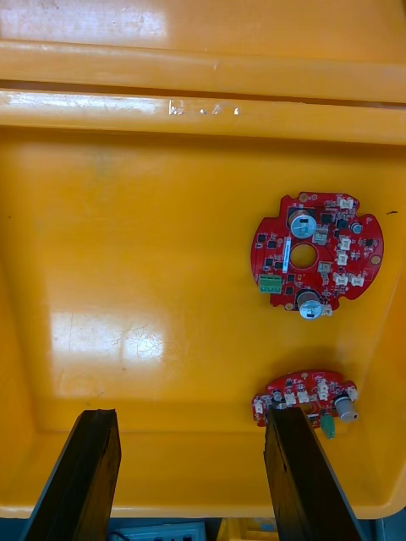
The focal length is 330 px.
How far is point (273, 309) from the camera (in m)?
0.264
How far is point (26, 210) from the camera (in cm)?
23.0
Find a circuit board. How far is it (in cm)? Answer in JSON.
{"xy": [347, 254], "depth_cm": 23.2}
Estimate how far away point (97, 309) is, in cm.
26.2
